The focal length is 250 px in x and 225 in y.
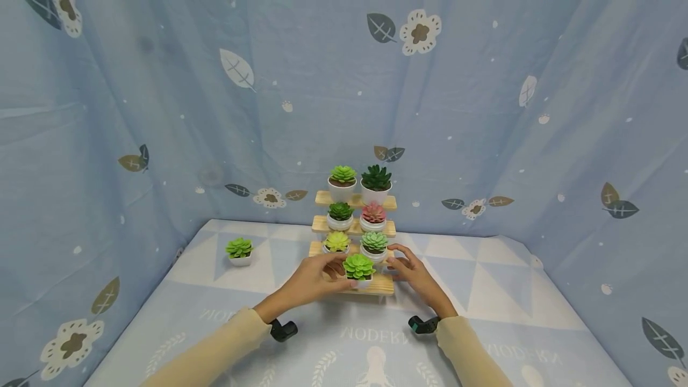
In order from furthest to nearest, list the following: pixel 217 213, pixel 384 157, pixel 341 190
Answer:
pixel 217 213 → pixel 384 157 → pixel 341 190

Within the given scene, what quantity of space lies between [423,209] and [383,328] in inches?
14.93

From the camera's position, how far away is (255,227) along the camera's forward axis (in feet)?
2.59

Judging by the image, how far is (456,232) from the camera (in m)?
0.84

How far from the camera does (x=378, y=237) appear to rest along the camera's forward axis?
1.824 ft

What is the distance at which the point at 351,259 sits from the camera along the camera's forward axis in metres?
0.49

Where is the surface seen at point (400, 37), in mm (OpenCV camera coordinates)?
(101, -324, 474)

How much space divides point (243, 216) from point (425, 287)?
57.4 cm

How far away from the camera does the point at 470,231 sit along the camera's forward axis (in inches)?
33.13

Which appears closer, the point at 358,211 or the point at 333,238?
the point at 333,238

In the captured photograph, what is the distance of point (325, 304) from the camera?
57.9 cm

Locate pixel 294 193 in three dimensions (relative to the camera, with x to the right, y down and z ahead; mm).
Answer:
(-147, 0, 717)

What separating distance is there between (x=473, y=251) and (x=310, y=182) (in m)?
0.54

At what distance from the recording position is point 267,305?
16.74 inches

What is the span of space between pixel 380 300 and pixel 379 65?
1.861 feet

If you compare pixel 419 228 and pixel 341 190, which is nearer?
pixel 341 190

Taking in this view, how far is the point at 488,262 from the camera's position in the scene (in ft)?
2.40

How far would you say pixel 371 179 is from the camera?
568 mm

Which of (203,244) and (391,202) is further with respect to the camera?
(203,244)

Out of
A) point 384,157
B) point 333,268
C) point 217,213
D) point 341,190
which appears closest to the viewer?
point 333,268

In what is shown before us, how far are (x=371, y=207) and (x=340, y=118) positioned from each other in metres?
0.23

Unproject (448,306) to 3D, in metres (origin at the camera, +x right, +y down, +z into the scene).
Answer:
(0.204, 0.250, 0.509)

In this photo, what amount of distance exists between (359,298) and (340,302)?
49 mm
